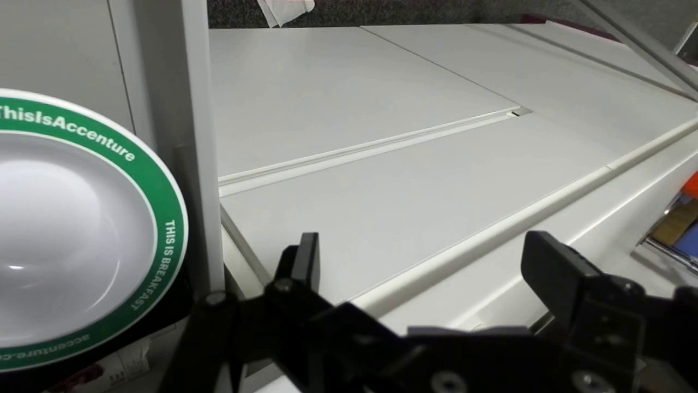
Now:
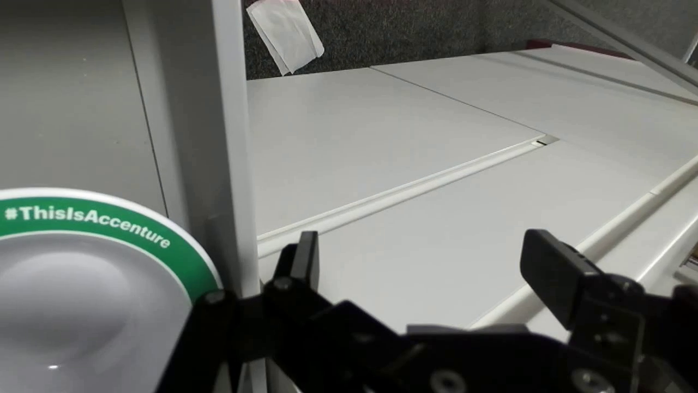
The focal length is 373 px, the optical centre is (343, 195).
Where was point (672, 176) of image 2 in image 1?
[631, 154]
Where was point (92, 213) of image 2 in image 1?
[60, 119]
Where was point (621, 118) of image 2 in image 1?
[596, 98]
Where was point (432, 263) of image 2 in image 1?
[391, 212]
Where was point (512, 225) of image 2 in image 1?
[472, 185]
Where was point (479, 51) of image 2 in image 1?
[473, 20]
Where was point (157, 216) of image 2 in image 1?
[124, 132]
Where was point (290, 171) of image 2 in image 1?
[267, 120]
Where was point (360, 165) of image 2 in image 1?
[336, 119]
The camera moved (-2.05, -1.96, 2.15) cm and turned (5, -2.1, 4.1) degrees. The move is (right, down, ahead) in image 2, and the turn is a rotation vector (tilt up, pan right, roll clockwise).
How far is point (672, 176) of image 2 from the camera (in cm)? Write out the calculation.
Match in image 1: (631, 154)
Lens distortion: small
With the camera's turn undone = (631, 154) rotated by (-5, 2.1, -4.1) degrees = (648, 165)
Parallax in x = 648 - 672 = -24 px
Pixels from centre = 648 - 343 = 305 px
Depth = (focal length * move right - pixels from centre * move ahead) / parallax = (373 * (-2.05) - 305 * 2.15) / (-24) = (-764.65 - 655.75) / (-24) = -1420.4 / (-24) = 59.2 cm
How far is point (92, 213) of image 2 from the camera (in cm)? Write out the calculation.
Match in image 1: (60, 119)
Lens distortion: small
With the camera's turn undone = (60, 119) rotated by (-5, 2.1, -4.1) degrees = (81, 173)
Parallax in y = 173 - 213 = -40 px
Pixels from centre = 173 - 195 = -22 px
Depth = (focal length * move down - pixels from centre * move ahead) / parallax = (373 * (-1.96) - (-22) * 2.15) / (-40) = (-731.08 - (-47.3)) / (-40) = -683.78 / (-40) = 17.1 cm
